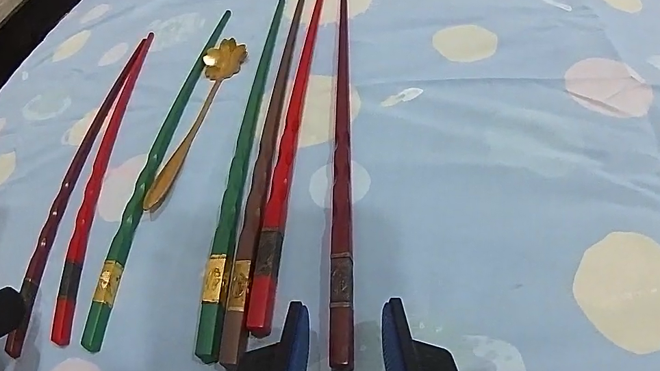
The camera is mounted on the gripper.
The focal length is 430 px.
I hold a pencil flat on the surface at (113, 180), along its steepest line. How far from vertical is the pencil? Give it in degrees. 90°
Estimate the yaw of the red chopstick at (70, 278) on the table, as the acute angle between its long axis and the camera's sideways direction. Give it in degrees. 73°
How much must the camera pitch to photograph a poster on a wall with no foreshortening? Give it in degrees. 51°
